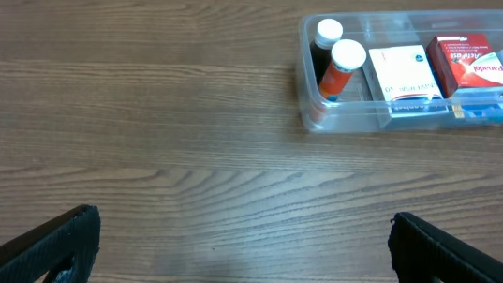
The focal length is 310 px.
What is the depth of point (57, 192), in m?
0.370
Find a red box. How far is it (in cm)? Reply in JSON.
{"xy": [464, 59], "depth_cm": 39.5}
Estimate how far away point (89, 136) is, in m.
0.402
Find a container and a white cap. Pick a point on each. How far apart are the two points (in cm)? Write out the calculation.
Container: pixel (385, 29), depth ≈ 40.1 cm
White cap: pixel (329, 35), depth ≈ 34.4 cm
Offset in the image plane ≈ 9.4 cm
Depth offset = 40.1 − 34.4 = 5.7 cm
Straight-line distance = √(offset in the image plane² + depth offset²) = √(9.4² + 5.7²) = 11.0 cm
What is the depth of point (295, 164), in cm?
39.5
